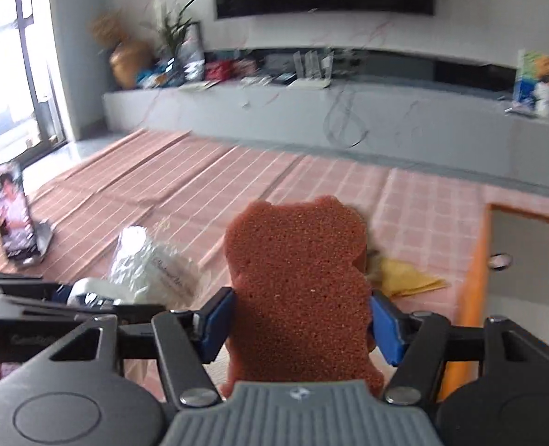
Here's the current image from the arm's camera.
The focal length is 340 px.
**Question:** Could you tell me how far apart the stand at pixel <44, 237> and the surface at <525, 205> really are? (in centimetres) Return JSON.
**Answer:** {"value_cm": 81.7}

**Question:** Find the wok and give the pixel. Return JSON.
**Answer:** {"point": null}

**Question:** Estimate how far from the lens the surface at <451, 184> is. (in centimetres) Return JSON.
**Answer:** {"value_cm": 54.5}

